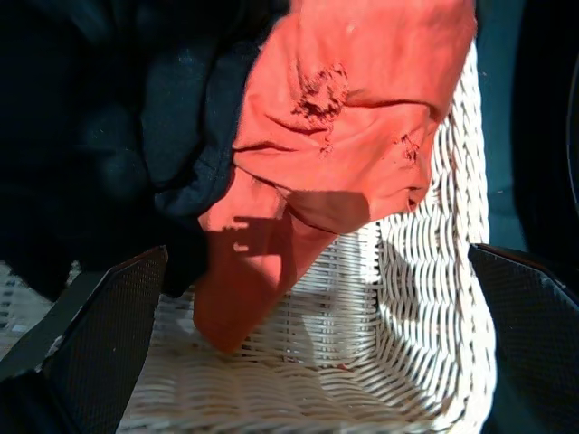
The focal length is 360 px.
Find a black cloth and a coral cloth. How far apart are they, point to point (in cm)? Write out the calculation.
Black cloth: pixel (121, 90), depth ≈ 15.0 cm
Coral cloth: pixel (353, 80), depth ≈ 16.0 cm
Offset across the image ≈ 10.1 cm
Depth offset = 16.0 − 15.0 = 1.0 cm
Distance = √(offset across the image² + depth offset²) = √(10.1² + 1.0²) = 10.1 cm
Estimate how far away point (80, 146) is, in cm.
15.1
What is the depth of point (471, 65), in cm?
19.6
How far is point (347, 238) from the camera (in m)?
0.219
